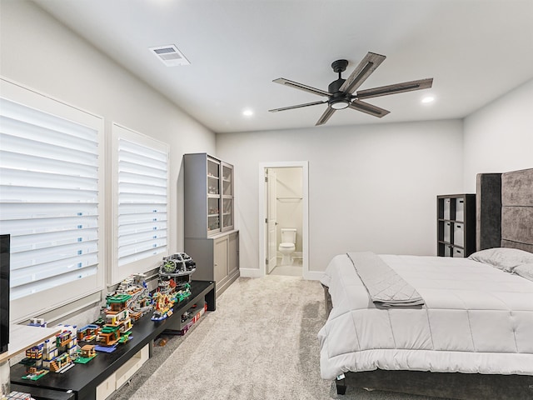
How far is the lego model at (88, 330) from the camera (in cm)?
211.7
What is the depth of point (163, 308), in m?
2.65
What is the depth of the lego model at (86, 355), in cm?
187.4
